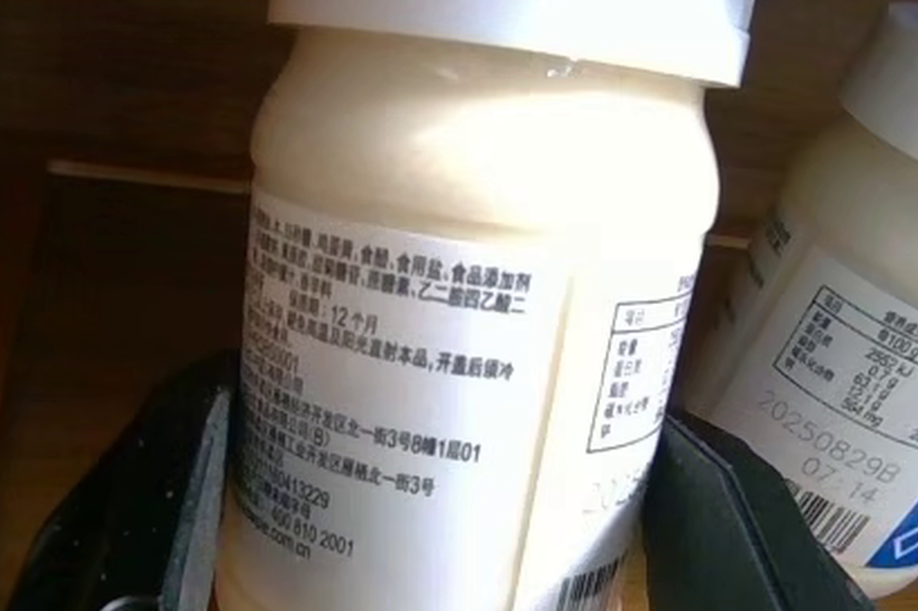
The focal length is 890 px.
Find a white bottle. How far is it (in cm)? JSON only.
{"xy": [483, 201], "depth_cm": 7.5}
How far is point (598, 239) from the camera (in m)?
0.078
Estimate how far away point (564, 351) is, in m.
0.080
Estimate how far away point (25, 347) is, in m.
0.165
